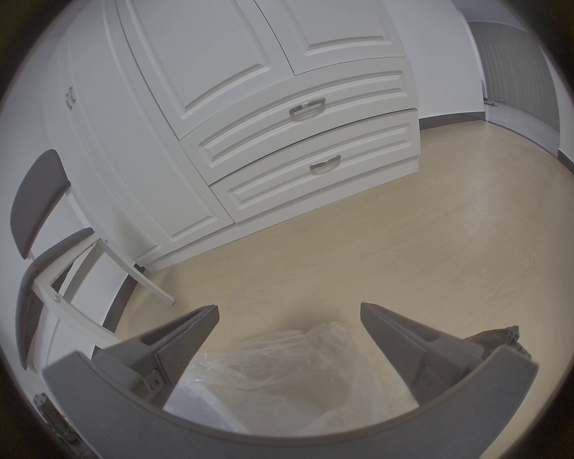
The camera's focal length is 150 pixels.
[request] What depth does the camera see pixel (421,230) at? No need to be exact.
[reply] 0.34 m.
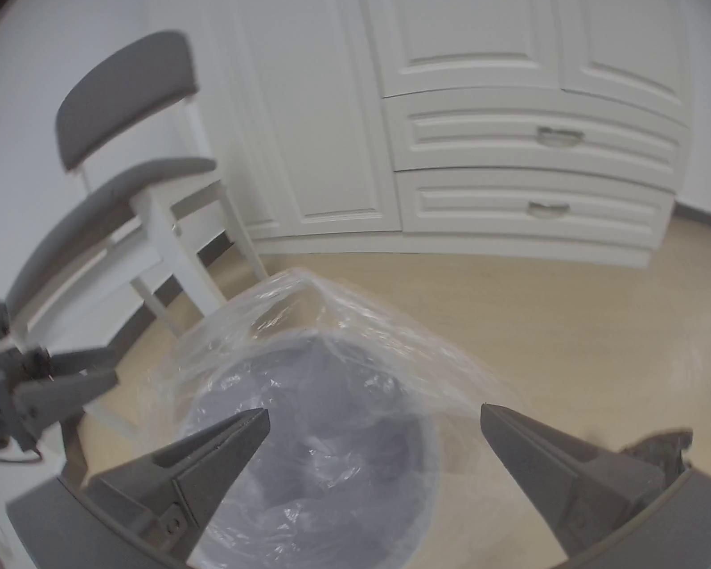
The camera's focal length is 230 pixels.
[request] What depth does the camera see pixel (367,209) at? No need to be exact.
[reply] 0.67 m.
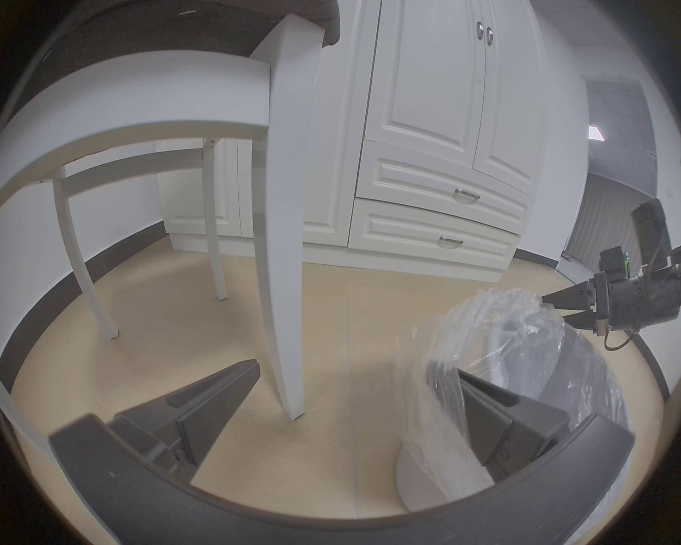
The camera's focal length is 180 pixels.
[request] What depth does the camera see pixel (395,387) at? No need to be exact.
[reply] 0.31 m.
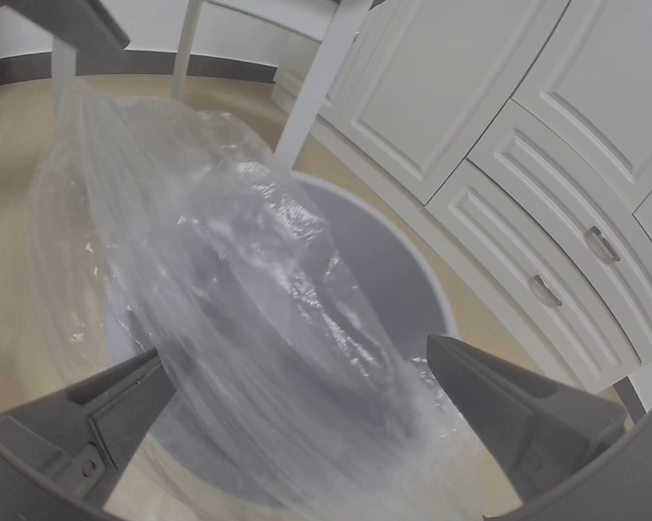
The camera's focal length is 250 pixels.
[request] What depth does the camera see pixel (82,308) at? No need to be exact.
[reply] 0.25 m.
